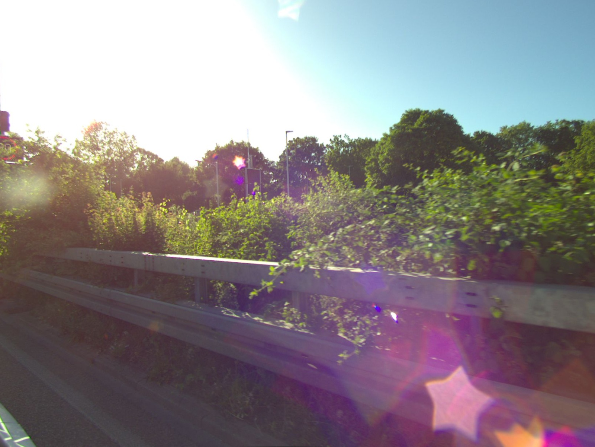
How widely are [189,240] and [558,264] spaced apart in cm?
461

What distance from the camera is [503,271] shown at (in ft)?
6.56

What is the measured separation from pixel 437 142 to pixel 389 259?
42.0 metres

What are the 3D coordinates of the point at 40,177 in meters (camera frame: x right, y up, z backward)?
(-5.14, 0.89, -7.24)

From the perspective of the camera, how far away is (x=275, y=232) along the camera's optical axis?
5.01m

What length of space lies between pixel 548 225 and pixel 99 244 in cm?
562

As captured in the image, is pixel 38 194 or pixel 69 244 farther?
pixel 38 194

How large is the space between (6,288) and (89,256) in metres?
4.11

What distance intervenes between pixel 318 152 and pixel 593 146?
140 feet

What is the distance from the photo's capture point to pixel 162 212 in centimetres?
898

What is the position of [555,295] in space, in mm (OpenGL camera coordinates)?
(1177, -320, -1734)

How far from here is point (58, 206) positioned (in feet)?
20.7

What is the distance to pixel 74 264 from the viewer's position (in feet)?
20.0

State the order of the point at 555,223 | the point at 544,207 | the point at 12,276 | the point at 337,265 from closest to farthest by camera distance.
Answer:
the point at 555,223 < the point at 544,207 < the point at 337,265 < the point at 12,276

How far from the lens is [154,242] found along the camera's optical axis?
4964 millimetres

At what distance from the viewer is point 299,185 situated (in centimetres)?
7524

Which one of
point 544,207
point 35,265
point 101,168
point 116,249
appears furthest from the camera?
point 101,168

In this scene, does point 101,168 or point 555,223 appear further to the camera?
point 101,168

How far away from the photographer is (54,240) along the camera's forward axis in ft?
18.8

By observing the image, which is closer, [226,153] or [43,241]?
[43,241]

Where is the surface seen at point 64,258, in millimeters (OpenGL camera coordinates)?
(-3670, -538, -5711)

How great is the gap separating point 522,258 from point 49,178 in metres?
7.71

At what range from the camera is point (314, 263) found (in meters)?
4.25
